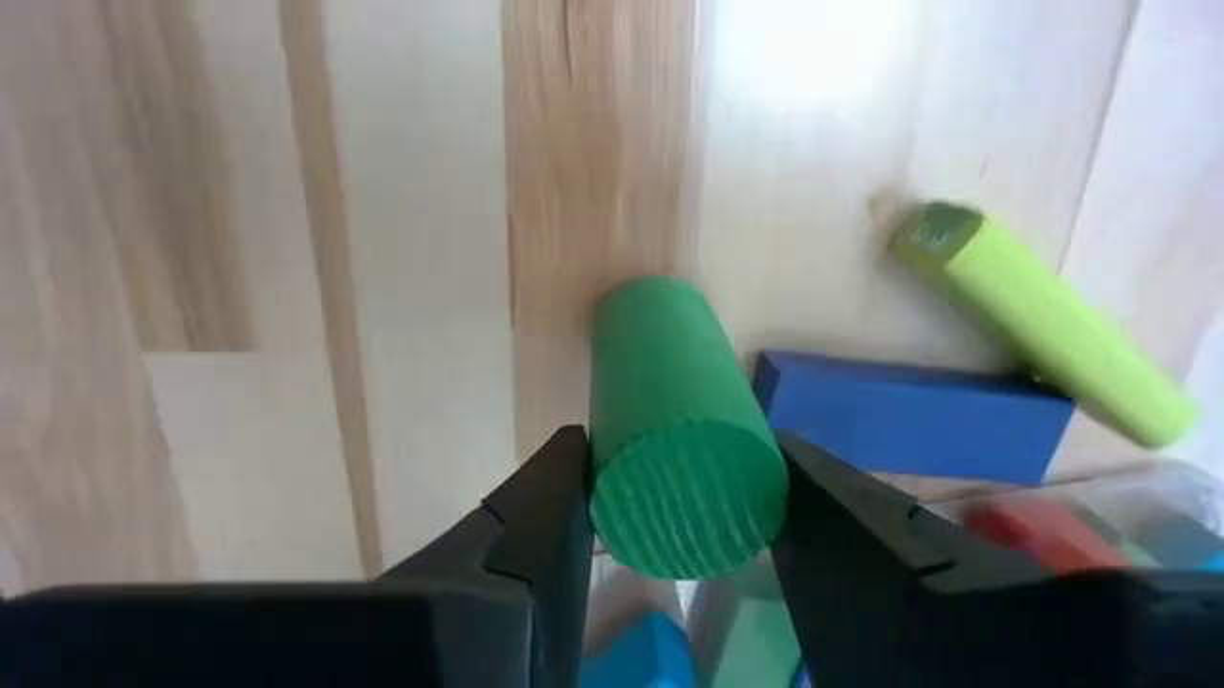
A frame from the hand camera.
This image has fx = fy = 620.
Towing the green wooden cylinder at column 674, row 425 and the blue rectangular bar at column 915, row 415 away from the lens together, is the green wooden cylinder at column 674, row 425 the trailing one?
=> yes
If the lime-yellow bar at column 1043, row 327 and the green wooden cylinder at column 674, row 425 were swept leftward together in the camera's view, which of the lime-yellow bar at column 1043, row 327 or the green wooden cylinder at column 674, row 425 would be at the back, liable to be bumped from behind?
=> the lime-yellow bar
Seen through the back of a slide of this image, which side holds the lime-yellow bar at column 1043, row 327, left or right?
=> left
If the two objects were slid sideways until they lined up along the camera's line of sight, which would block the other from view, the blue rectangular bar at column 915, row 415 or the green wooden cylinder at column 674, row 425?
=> the green wooden cylinder
